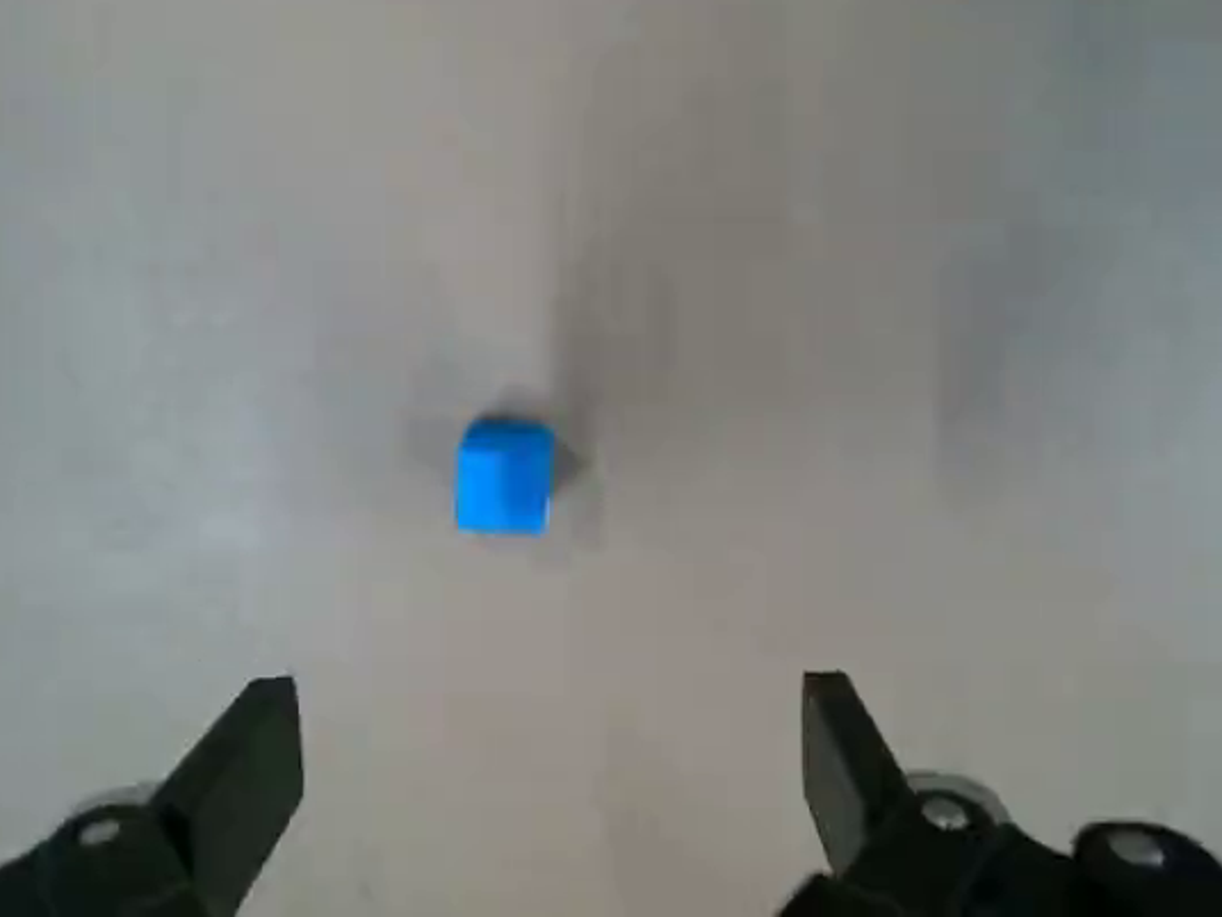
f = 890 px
required jaw opening for the blue cube (cm) = 2
